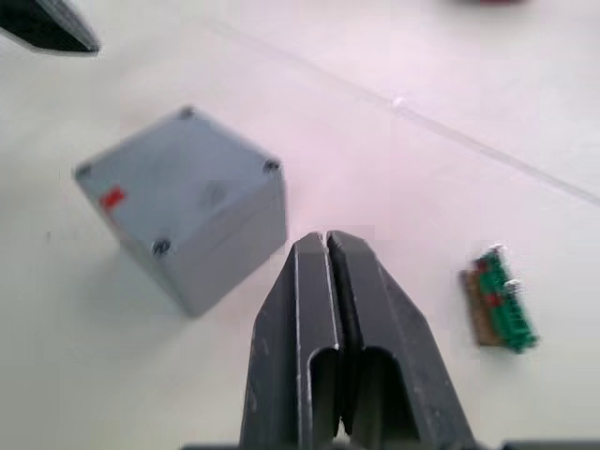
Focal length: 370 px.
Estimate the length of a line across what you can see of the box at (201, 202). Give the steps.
Real size ~ 9.5 cm
Opposite edges: (141, 132), (256, 268)
Size in pixels = sqrt((256 - 141)**2 + (268 - 132)**2) = 178 px
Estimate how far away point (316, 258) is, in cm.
7.9
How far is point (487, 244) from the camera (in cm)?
21.1
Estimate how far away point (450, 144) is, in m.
0.27
